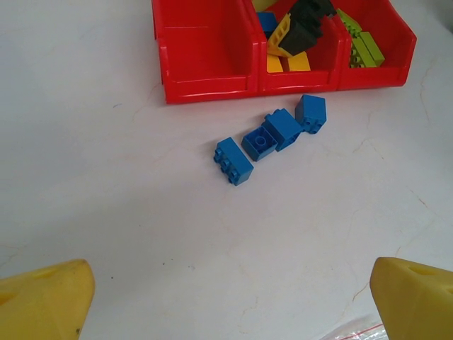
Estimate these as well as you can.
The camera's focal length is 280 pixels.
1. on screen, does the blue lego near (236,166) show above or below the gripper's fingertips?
above
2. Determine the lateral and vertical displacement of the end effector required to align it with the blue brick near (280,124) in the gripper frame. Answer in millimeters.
right: 63 / down: 27
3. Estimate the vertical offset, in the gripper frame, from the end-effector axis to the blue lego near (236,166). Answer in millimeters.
down: 60
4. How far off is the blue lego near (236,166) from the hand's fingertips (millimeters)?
221
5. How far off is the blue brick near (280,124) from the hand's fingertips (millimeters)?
277
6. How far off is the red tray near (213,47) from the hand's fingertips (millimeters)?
403
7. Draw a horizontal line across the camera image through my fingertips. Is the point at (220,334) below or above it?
below
